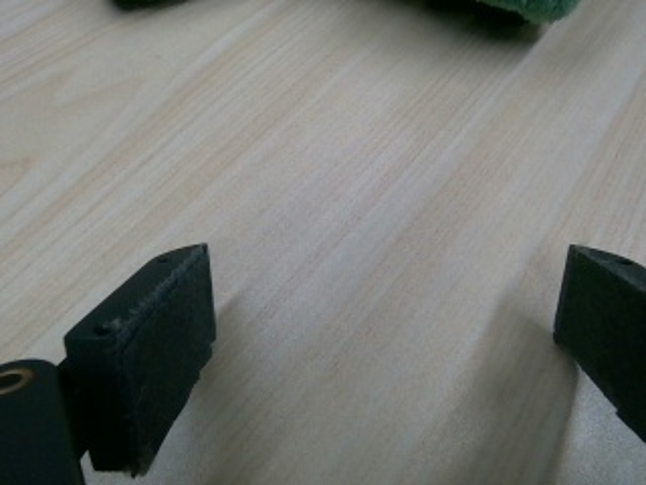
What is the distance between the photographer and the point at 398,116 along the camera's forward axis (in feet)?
0.440

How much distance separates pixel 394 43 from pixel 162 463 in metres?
0.141

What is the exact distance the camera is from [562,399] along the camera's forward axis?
9.3 cm

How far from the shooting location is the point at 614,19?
152 mm

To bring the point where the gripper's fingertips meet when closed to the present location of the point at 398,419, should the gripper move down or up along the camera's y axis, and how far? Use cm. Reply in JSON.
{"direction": "down", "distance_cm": 3.1}

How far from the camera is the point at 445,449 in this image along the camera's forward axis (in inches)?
3.55

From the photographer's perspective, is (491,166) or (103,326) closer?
(103,326)

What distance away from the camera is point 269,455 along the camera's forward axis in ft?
0.301

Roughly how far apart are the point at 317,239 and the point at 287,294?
0.017 m

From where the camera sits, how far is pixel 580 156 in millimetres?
124

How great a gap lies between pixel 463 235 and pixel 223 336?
0.215 feet

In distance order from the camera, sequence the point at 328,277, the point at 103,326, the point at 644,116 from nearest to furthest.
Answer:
the point at 103,326 < the point at 328,277 < the point at 644,116

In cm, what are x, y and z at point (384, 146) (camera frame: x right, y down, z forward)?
(1.8, -2.8, 12.9)

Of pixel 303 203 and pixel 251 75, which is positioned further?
pixel 251 75

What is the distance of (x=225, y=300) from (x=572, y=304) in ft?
0.253

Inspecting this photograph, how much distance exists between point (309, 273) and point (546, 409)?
62 mm

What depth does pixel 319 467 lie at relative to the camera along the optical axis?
9.0 centimetres

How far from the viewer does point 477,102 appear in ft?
0.445

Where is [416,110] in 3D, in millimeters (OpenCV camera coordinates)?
(29, -41, 135)

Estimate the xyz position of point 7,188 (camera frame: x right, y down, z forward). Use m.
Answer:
(-0.089, -0.015, 0.127)

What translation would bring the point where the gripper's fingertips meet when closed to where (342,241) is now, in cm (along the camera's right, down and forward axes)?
(-1.1, -0.8, 0.2)

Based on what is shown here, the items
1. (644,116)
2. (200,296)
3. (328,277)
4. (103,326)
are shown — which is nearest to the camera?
(103,326)

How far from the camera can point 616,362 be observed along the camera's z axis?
2.78 inches

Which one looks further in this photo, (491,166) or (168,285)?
(491,166)

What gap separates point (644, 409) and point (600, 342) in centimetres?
1.3

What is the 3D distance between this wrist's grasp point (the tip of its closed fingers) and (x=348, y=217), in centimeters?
1.8

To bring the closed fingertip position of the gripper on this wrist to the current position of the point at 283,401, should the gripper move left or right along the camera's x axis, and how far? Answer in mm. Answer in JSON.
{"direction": "left", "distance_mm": 25}
